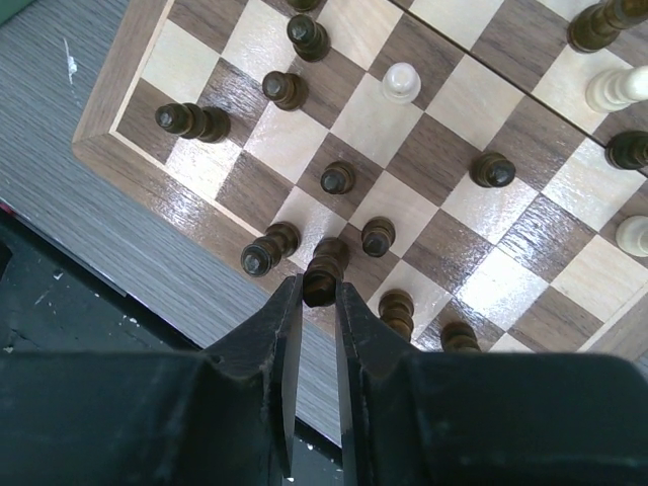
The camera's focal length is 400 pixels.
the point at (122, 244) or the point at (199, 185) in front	the point at (199, 185)
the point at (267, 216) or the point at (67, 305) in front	the point at (267, 216)
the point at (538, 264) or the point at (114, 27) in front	the point at (538, 264)
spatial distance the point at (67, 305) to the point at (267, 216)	6.4 inches
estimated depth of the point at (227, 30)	7.0 inches
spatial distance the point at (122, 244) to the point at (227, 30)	5.5 inches
